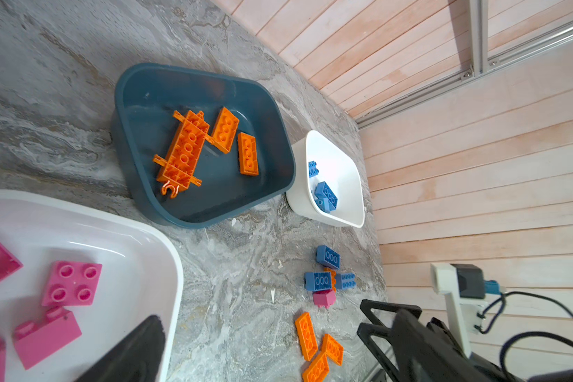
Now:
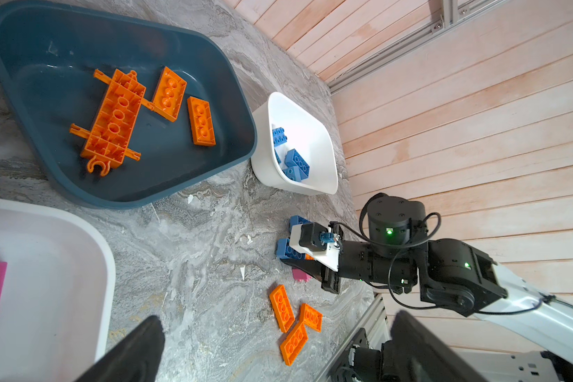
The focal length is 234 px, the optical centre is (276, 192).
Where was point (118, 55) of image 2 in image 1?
[190, 98]
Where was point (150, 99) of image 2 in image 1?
[210, 134]
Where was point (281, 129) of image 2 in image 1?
[314, 163]
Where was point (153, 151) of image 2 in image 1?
[208, 178]
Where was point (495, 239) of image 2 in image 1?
[529, 290]
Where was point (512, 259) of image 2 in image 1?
[550, 314]
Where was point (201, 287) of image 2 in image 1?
[237, 305]
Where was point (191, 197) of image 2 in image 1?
[234, 220]
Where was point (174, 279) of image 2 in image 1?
[216, 295]
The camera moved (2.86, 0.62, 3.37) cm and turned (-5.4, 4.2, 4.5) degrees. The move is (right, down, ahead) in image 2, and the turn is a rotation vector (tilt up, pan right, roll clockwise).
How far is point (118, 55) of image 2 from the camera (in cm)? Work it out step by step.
In image 1: (190, 98)
Lens distortion: small, but non-square pixels can throw off triangulation
Depth: about 26.3 cm
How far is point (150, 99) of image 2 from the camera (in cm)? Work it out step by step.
In image 1: (210, 134)
Lens distortion: small, but non-square pixels can throw off triangulation
Depth: about 29.8 cm
